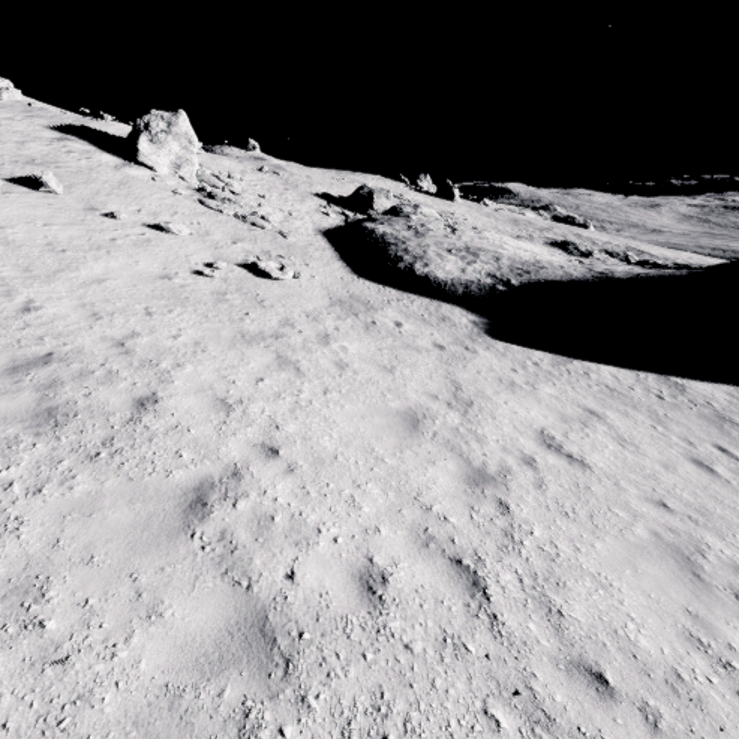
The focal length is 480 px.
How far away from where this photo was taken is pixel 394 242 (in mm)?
22475

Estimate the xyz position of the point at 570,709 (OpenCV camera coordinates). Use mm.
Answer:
(1555, 2607, 3893)

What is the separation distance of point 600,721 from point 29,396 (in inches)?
281

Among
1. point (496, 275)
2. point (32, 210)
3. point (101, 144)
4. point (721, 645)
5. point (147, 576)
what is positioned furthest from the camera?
point (101, 144)

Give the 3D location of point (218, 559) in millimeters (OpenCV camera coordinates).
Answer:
(-1371, 1711, 4520)

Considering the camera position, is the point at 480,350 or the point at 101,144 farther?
the point at 101,144

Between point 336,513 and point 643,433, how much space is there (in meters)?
8.01

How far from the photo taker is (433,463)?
23.3ft

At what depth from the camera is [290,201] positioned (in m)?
28.2

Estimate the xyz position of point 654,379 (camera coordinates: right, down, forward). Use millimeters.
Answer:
(9362, 299, 15701)

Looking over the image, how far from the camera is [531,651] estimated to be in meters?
4.33

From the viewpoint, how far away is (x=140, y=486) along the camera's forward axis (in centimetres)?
522

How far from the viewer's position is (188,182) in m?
23.3

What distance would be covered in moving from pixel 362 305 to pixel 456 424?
786 centimetres

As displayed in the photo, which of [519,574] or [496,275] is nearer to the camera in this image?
[519,574]

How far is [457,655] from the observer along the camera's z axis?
163 inches

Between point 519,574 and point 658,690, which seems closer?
point 658,690

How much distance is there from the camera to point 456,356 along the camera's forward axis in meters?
12.8

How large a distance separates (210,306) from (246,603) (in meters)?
8.62

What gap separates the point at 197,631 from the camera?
3.83 metres

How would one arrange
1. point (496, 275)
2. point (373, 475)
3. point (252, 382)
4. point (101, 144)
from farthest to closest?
1. point (101, 144)
2. point (496, 275)
3. point (252, 382)
4. point (373, 475)

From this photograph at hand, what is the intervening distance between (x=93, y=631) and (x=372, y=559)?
2.42 metres

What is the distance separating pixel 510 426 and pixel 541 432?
25.7 inches
